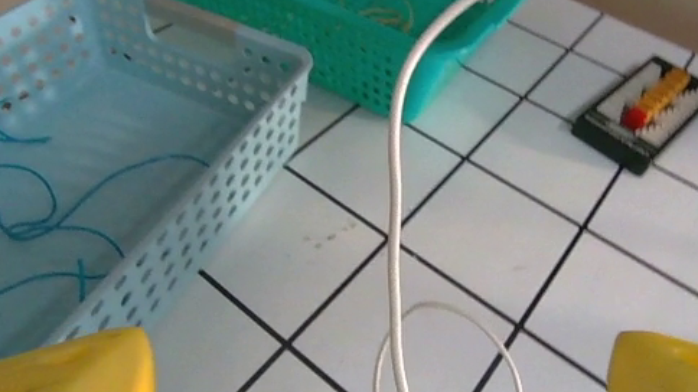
Say the pale blue perforated basket located at [72, 68] is blown leftward. Does it drift toward the middle or the edge of the image?
(A) the edge (B) the middle
A
The pale blue perforated basket located at [72, 68] should sit in the middle of the final image. Trimming is not allowed, only adding canvas: which side, left or right?
(A) right (B) left
B
What sign is the small black connector board located at [642, 113]'s horizontal offset from centre if leftward counts as positive, negative or positive?
(A) positive (B) negative
B
